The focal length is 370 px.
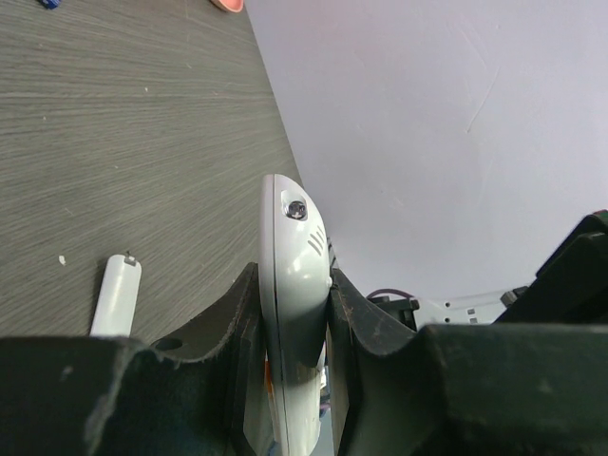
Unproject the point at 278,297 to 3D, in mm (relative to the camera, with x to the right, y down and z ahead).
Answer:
(-7, 19, 102)

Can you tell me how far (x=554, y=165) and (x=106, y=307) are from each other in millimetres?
710

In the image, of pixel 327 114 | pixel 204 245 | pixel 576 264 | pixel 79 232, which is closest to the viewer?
pixel 576 264

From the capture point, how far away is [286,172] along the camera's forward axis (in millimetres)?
620

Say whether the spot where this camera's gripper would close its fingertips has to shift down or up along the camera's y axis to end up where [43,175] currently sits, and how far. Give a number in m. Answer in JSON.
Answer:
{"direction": "up", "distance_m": 0.049}

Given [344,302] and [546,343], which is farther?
[344,302]

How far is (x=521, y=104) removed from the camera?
2.028ft

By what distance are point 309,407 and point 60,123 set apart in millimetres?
219

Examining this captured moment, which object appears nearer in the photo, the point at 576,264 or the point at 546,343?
the point at 546,343

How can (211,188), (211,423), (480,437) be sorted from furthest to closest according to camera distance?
(211,188), (211,423), (480,437)

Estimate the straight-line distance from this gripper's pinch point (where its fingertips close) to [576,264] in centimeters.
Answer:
11.9

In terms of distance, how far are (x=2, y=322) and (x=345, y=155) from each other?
597mm

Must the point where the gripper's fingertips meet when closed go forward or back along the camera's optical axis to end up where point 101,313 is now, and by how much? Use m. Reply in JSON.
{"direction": "forward", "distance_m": 0.066}

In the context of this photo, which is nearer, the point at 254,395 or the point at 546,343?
the point at 546,343

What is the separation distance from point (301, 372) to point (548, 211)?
71.3cm

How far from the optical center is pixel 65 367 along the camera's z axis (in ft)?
0.10

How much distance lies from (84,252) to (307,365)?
170mm

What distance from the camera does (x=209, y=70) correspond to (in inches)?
17.02

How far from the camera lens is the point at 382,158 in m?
0.69

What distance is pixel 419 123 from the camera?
2.148ft

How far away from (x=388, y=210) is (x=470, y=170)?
16.3 centimetres

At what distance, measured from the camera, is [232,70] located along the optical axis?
0.50 m

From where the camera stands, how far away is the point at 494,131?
0.64m

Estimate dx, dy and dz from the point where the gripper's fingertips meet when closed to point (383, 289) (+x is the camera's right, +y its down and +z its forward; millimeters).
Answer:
(166, 105, 625)

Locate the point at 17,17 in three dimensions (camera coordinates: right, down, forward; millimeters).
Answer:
(-165, -122, 213)

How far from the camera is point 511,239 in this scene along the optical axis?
2.282 ft

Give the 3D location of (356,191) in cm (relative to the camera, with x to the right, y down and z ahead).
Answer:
(9.9, -7.4, 71.6)
